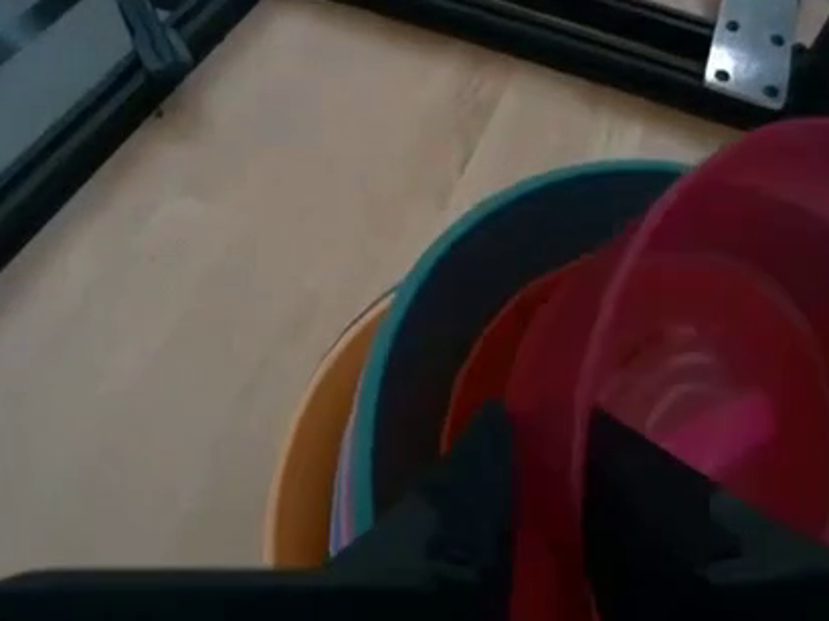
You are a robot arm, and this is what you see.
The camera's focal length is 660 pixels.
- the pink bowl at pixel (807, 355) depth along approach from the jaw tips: 1.7 inches
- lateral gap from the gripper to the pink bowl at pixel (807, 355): Right 2.5 inches
